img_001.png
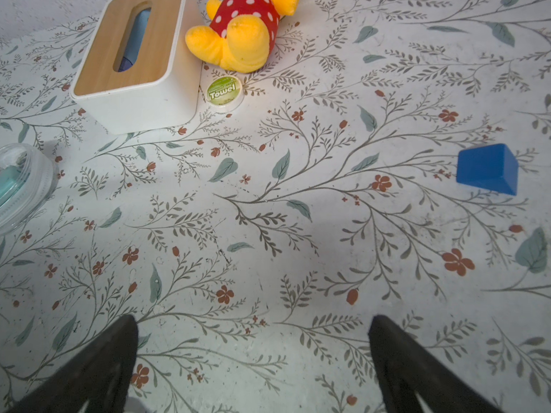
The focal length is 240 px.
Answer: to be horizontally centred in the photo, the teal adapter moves right.
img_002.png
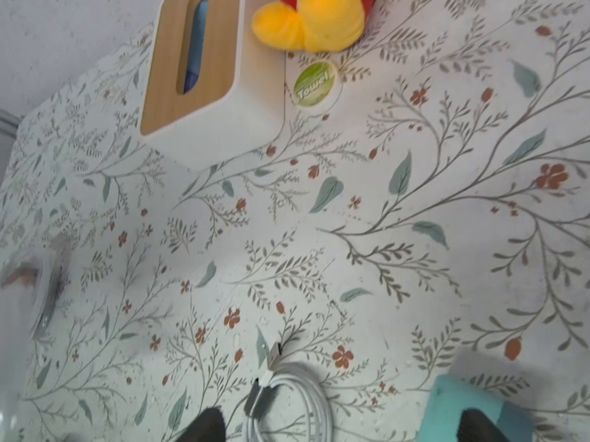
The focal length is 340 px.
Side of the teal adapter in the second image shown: right.
